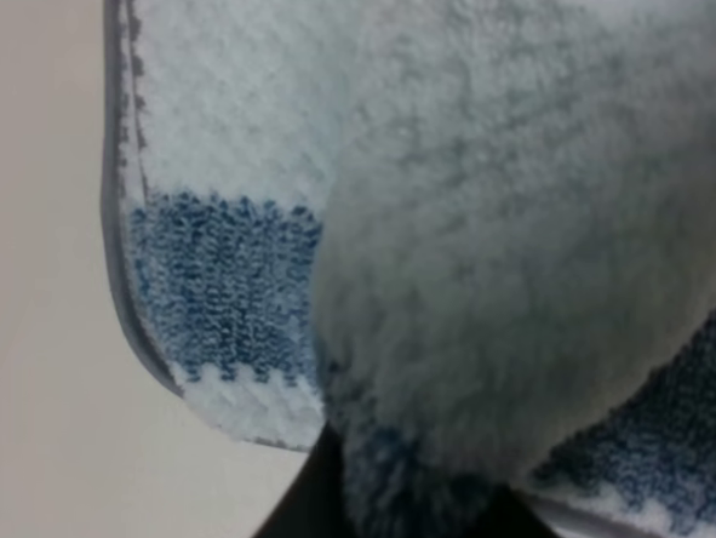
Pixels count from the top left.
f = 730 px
farther target (the point at (5,224), the point at (303,57)): the point at (5,224)
distance the point at (629,416) to the point at (5,224): 0.201 m
the point at (1,89) distance to camera: 0.232 m
measured distance the point at (205,508) to the point at (303,57): 0.149 m
